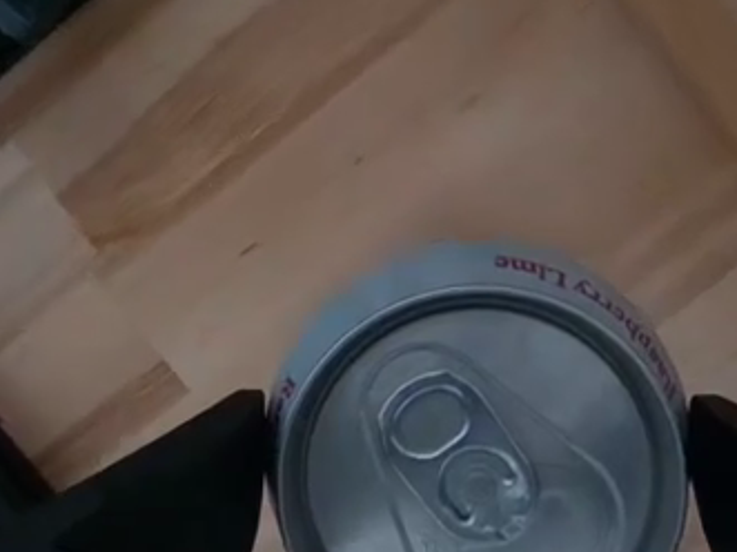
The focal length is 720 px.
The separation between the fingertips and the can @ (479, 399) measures 0.017 meters.
